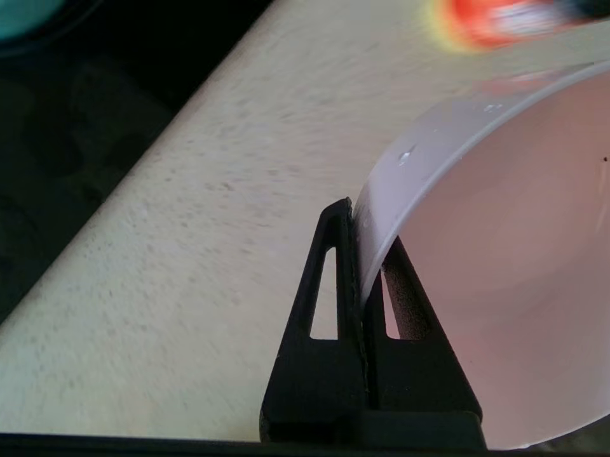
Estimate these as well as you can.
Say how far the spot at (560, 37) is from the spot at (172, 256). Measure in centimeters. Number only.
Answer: 27.3
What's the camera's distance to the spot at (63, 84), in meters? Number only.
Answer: 0.220
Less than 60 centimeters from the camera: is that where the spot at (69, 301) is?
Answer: Yep
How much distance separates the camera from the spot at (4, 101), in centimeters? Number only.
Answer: 21.7
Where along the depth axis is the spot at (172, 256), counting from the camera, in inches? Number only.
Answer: 9.9
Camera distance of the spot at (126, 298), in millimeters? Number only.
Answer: 251
